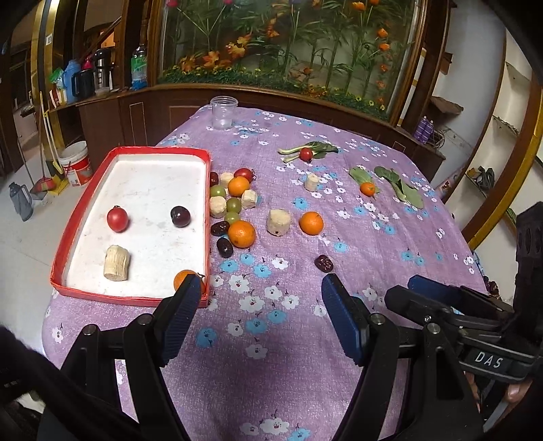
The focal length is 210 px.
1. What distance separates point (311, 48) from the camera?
100.2 cm
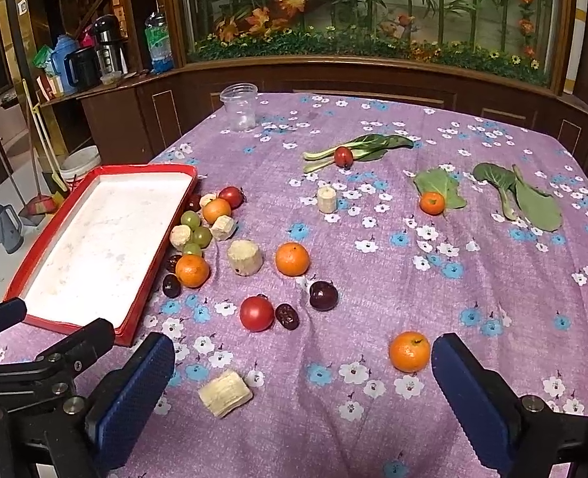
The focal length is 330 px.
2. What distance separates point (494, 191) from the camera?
45.0 cm
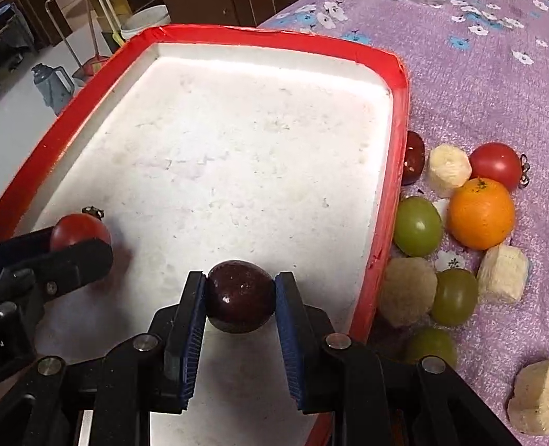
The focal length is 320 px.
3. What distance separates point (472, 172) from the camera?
14.9 cm
